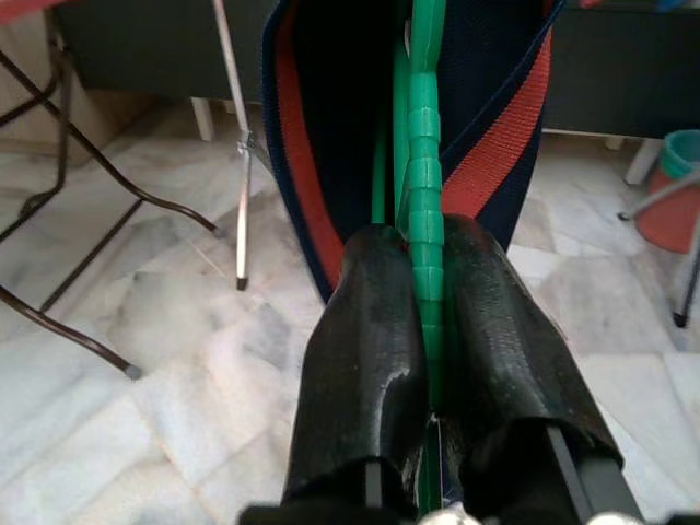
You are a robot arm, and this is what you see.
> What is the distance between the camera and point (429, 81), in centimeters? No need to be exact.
~8 centimeters
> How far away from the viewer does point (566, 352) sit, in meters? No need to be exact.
~0.06 meters
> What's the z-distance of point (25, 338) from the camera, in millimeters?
~997 millimeters
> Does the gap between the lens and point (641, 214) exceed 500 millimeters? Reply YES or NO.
YES
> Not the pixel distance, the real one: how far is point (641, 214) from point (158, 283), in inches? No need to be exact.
~52 inches
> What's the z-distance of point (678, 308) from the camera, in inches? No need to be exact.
~40 inches
